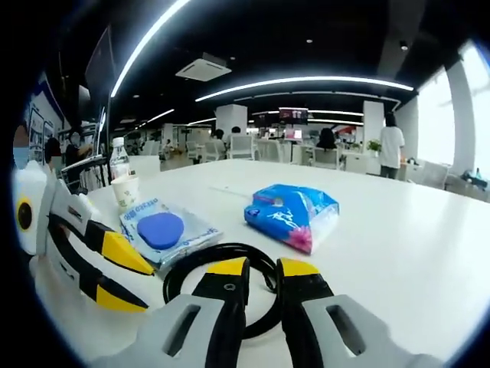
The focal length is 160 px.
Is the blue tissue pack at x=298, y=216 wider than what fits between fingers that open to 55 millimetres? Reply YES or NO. YES
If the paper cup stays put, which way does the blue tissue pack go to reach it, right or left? left
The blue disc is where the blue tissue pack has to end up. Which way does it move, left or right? left
